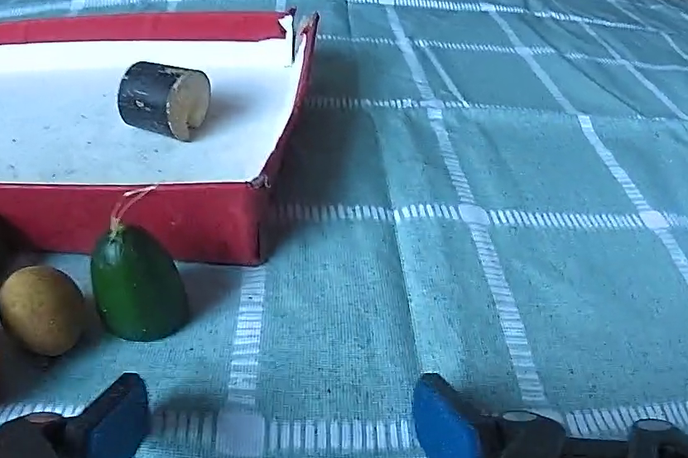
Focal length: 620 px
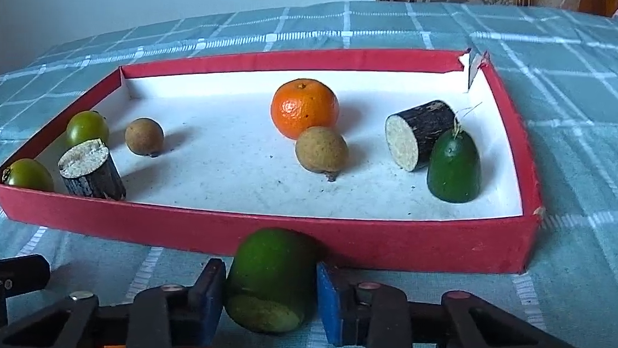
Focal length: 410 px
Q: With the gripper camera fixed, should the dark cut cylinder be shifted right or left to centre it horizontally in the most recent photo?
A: left
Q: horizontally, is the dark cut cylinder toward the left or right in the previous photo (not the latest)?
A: left
